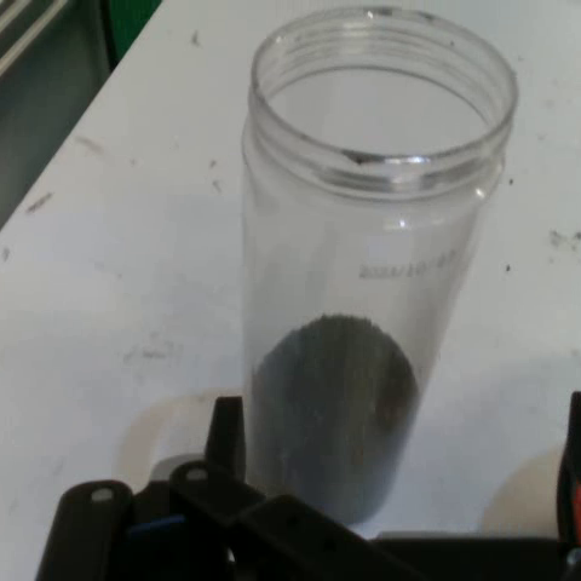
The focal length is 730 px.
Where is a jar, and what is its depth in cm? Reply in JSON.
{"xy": [378, 127], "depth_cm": 20.6}
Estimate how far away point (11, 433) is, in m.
0.31
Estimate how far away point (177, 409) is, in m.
0.32
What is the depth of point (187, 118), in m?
0.46
